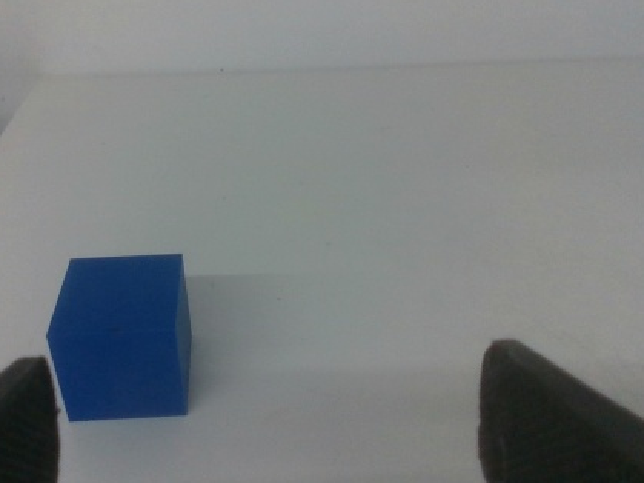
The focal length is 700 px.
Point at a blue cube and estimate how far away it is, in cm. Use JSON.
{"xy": [119, 336], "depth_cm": 26.8}
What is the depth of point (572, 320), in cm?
33.6
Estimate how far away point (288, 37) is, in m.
0.598
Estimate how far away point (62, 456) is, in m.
0.284
